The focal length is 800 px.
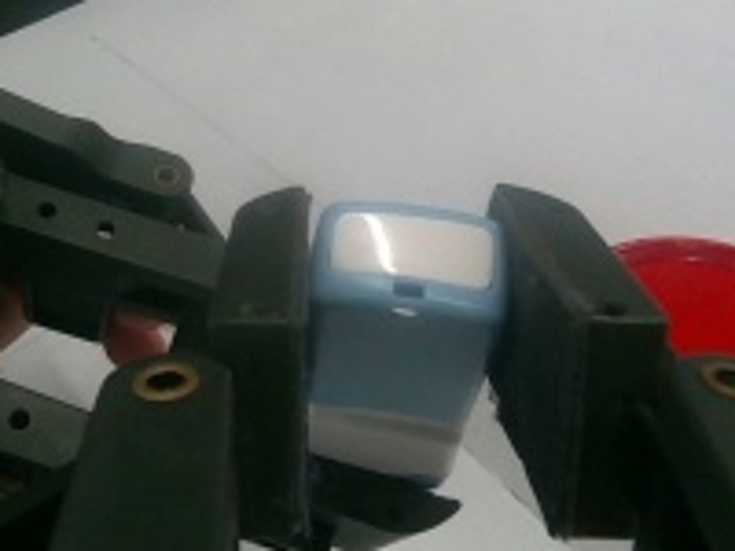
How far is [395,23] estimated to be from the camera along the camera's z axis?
14.88 inches

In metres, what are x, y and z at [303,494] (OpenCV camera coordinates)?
(-0.006, 0.021, 0.079)

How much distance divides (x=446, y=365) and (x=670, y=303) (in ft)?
0.470

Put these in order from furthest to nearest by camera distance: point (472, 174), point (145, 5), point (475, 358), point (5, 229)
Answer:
1. point (145, 5)
2. point (472, 174)
3. point (5, 229)
4. point (475, 358)

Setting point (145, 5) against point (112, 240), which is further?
point (145, 5)

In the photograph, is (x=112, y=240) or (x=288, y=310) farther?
(x=112, y=240)

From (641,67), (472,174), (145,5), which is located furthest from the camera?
(145,5)

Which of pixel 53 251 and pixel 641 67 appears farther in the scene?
pixel 641 67

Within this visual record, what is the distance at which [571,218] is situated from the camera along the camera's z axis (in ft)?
0.312

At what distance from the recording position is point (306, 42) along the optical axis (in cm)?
38.1

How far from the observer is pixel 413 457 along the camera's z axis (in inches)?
4.93

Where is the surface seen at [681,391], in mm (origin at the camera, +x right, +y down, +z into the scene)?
(27, 10, 71)

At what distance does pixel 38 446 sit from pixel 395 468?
0.178 feet

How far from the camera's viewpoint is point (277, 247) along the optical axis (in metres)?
0.087

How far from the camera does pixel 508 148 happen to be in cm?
29.8

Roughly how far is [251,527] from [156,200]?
76 millimetres

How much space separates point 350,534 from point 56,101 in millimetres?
313

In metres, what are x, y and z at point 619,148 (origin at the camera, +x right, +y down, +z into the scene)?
(0.090, -0.046, 0.288)

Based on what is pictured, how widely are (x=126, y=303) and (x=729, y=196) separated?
0.665ft

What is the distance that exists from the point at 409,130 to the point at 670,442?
256 millimetres

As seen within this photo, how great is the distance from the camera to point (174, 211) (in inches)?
5.56

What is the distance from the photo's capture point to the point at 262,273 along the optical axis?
82 mm

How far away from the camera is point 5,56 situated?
1.393ft
